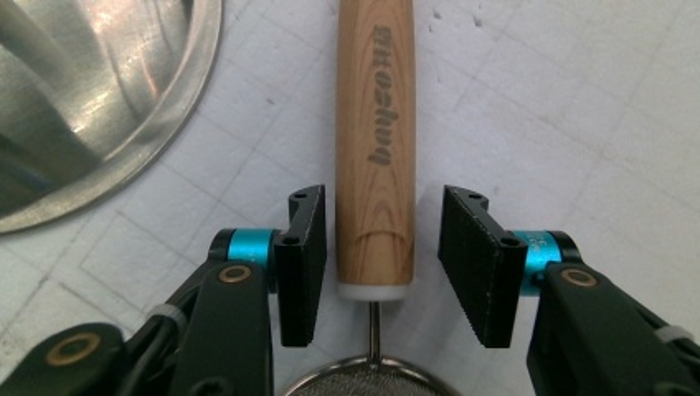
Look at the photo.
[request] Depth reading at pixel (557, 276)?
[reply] 6.6 cm.
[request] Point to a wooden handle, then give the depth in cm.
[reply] (377, 141), 9.7 cm
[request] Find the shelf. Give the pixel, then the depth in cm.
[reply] I can't see the shelf here.
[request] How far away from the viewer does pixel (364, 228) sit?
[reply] 9.5 cm.
